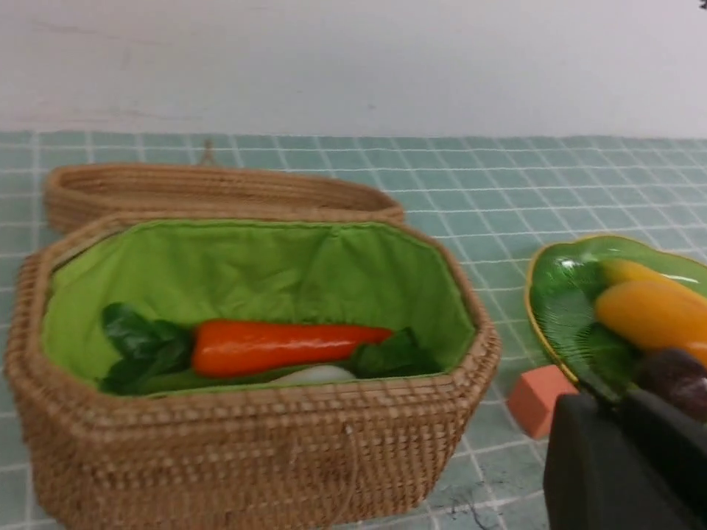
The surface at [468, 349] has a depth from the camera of 37.9 cm.
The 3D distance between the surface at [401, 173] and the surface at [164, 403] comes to 49.2 cm.
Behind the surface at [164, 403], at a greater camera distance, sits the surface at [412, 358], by 12.1 cm.
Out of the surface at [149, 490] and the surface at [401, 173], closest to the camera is the surface at [149, 490].
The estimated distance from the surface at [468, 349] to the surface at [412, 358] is 6.1 cm.
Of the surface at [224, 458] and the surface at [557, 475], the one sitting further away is the surface at [224, 458].
